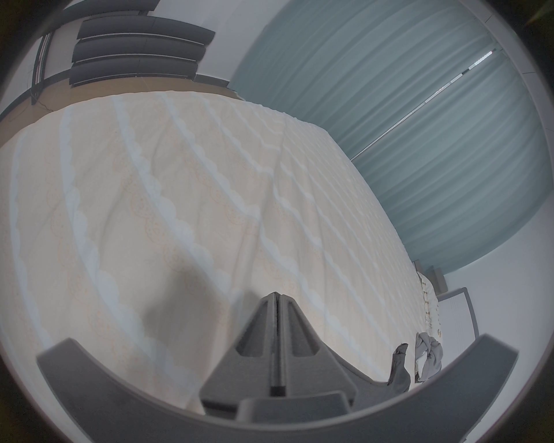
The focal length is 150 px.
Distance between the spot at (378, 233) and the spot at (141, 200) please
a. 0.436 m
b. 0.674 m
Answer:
b. 0.674 m
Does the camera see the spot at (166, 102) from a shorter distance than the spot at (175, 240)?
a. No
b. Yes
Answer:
a. No
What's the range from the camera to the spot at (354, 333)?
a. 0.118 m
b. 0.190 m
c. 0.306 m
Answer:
b. 0.190 m
